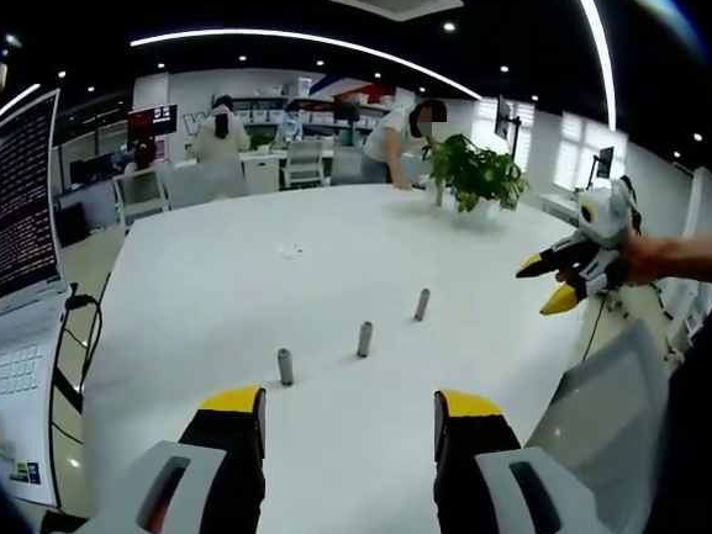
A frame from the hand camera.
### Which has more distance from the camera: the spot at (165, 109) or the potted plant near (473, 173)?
spot at (165, 109)

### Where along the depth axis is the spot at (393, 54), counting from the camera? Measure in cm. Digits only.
360.8

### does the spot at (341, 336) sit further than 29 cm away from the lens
yep

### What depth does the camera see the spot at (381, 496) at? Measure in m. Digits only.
0.179

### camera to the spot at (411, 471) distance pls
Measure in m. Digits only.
0.204

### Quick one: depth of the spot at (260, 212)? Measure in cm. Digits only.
85.8

